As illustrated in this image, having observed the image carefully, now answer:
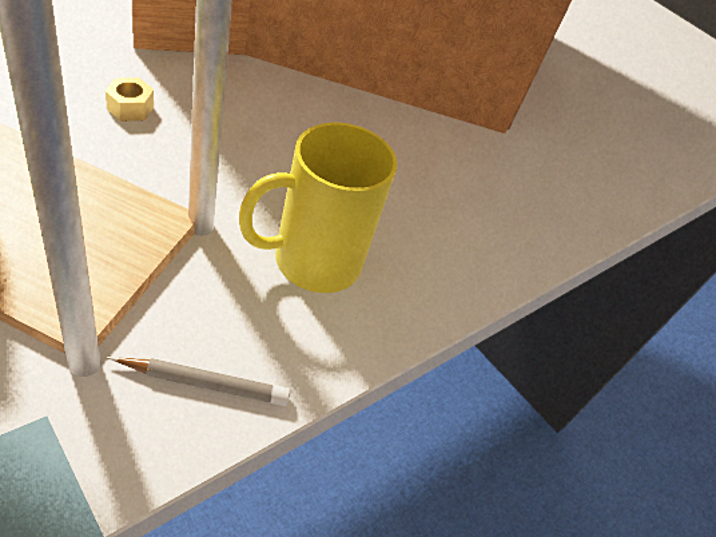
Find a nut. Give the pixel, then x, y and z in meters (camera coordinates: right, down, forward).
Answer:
[130, 99], at (-0.209, -0.154, 0.618)

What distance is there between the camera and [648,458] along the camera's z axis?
1.489 m

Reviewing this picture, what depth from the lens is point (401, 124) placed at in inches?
28.16

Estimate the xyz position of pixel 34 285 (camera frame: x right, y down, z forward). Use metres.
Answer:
(-0.233, 0.012, 0.470)

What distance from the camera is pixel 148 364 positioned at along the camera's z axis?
0.450 meters

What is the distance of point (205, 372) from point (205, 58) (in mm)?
206

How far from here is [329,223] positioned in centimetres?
48.7

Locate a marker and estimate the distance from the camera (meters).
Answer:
(207, 380), 0.453 meters

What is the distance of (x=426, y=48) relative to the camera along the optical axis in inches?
27.37

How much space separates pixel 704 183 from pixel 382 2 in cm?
38.5

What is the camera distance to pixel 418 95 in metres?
0.732

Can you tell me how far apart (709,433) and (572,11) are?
1057 mm

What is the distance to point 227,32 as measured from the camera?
43.2 centimetres

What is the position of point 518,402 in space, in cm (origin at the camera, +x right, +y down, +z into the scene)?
(34.8, 29.5, 150.9)

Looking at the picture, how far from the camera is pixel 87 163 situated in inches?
22.13

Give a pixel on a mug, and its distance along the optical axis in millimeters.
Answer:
(323, 210), 479 millimeters
